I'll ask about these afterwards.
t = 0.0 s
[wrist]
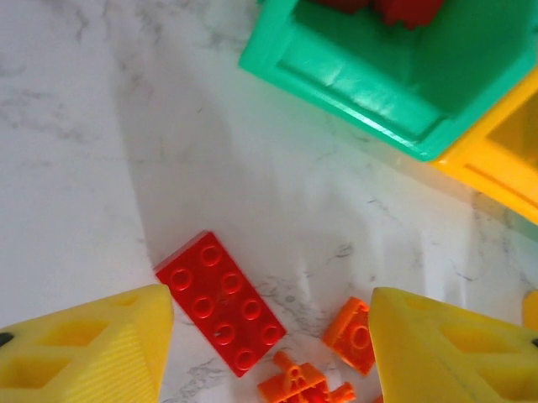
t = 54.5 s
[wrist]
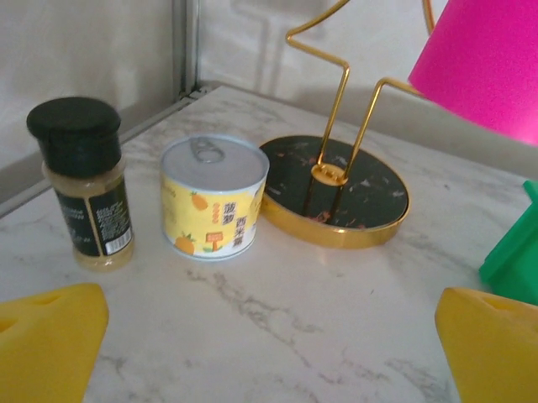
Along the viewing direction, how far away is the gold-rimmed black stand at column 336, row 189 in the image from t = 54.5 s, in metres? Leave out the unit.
0.296
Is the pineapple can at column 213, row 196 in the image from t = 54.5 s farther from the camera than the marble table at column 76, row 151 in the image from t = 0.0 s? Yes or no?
yes
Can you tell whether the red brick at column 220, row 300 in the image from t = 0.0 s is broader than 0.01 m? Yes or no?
yes
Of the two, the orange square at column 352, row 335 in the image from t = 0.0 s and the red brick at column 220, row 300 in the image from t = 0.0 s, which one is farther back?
orange square
